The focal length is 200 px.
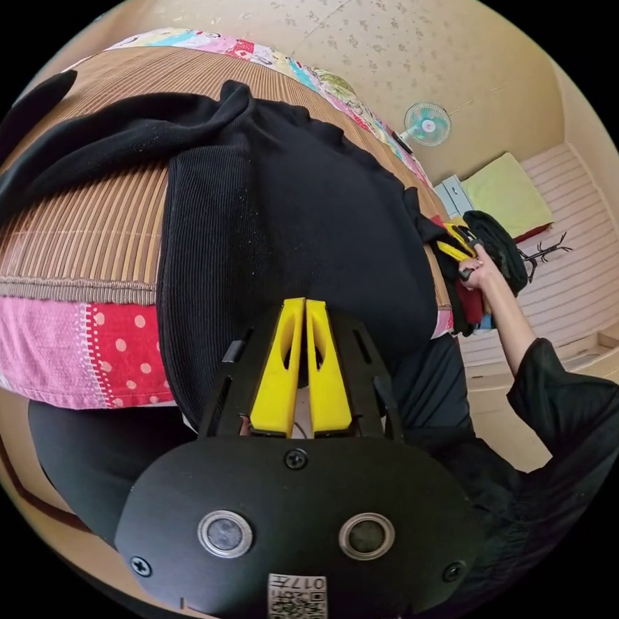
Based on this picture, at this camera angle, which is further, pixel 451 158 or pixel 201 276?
pixel 451 158

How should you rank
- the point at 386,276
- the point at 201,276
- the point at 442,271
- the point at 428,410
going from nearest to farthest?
the point at 201,276
the point at 386,276
the point at 428,410
the point at 442,271

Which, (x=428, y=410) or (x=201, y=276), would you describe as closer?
(x=201, y=276)

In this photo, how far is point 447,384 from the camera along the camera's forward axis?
41.8cm

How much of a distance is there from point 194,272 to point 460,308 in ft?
2.304

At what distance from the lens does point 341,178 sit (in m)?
0.279

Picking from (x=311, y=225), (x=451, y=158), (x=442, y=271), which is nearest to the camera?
(x=311, y=225)

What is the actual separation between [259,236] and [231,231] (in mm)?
31

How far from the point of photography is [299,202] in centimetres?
21.5

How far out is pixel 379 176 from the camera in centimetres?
35.8

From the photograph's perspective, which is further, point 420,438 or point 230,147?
point 420,438

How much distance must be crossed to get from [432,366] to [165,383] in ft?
1.885

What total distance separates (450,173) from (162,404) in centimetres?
283.4

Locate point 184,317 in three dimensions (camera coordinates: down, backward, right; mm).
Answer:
(5, -109, -78)

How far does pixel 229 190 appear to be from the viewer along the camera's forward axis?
13.8cm

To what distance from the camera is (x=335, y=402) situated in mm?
69

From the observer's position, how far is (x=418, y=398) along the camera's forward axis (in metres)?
0.429

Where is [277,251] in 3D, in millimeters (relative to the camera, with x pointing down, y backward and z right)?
(-54, -179, -30)

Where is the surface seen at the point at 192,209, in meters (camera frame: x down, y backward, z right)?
(-0.073, -0.118, -0.085)

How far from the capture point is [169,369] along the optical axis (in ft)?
0.338

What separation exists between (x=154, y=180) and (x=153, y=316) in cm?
12.7

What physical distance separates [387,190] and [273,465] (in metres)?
0.462

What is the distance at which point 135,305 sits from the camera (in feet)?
0.331
